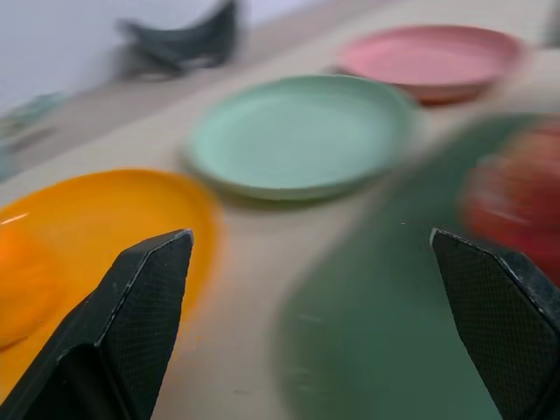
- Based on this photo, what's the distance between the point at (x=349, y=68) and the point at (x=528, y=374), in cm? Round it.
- 39 centimetres
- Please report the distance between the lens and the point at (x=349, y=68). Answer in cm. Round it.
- 40 centimetres
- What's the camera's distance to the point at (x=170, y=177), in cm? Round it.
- 26 centimetres
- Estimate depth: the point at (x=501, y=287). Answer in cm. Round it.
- 7 centimetres
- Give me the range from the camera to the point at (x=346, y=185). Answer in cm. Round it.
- 23 centimetres
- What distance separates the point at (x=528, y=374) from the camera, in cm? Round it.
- 6 centimetres
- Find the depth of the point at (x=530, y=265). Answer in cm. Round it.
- 7 centimetres
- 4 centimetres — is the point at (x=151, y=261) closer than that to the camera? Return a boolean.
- False
